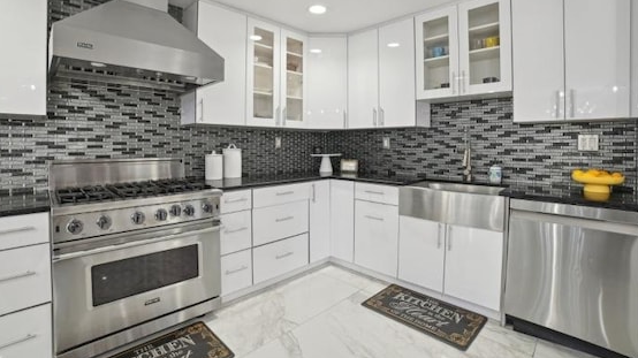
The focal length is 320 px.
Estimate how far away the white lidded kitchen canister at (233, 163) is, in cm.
298.8
